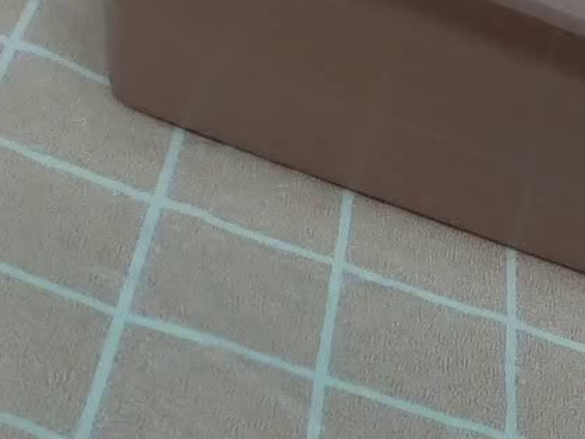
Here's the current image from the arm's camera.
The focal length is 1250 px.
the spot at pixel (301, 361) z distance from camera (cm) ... 28.0
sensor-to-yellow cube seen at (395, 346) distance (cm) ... Yellow cube not found.
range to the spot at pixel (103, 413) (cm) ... 25.1
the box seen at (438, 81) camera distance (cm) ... 28.9
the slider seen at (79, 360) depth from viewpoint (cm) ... Can't see any slider.
